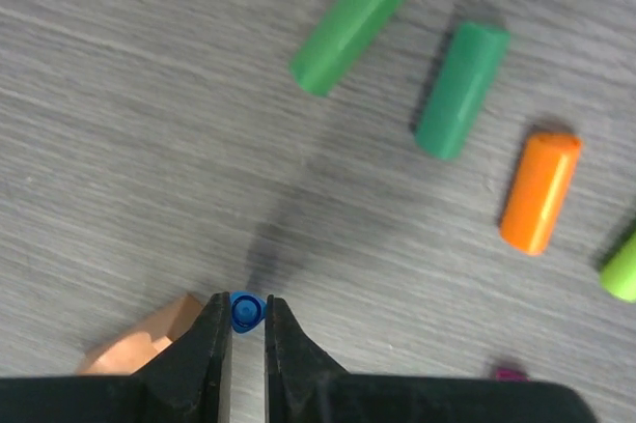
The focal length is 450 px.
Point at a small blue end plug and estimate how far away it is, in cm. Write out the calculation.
Position in the image: (248, 305)
Endpoints: (248, 292), (248, 331)
Size in the image = 331 - 292 = 39 px
Physical size ≈ 1.3 cm
Depth = focal length * physical size / size in the image = 450 * 1.3 / 39 = 15.0 cm
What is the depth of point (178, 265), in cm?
16.8
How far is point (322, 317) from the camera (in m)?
0.17
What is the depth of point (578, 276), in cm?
13.5
